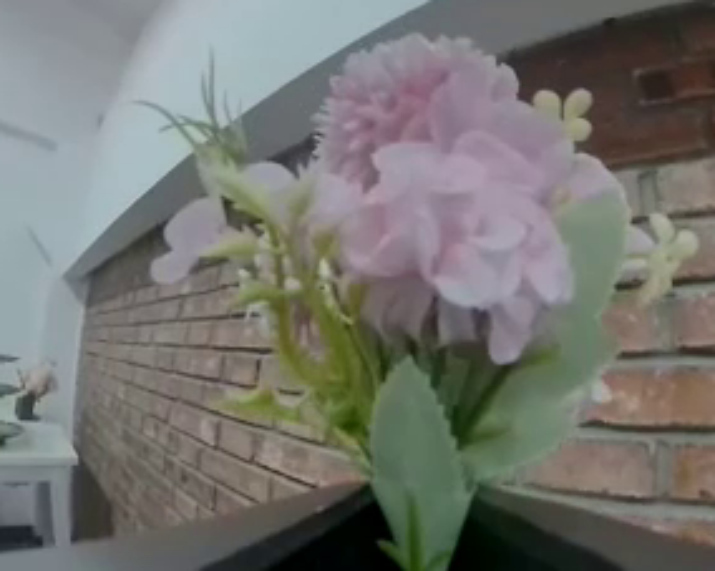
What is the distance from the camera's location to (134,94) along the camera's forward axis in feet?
4.011

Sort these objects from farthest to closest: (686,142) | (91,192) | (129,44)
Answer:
(129,44), (91,192), (686,142)

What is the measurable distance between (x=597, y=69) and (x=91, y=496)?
6.339ft

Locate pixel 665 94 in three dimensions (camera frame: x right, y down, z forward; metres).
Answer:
(0.280, -0.186, 0.265)

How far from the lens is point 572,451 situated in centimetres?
26.6

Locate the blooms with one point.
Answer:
(454, 205)

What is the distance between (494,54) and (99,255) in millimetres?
1452

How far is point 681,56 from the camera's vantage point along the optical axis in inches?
10.14

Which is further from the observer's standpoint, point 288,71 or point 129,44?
point 129,44

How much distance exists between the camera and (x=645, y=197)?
26.7 cm

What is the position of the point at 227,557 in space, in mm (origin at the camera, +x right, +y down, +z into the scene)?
(-27, 52, 64)

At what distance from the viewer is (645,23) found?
284mm

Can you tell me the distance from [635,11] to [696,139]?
0.138m

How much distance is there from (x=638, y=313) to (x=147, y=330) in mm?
1100

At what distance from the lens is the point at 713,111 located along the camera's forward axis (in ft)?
0.763

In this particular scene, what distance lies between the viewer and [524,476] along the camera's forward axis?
0.288 m

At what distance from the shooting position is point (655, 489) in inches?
8.37

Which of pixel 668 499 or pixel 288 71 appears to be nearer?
pixel 668 499
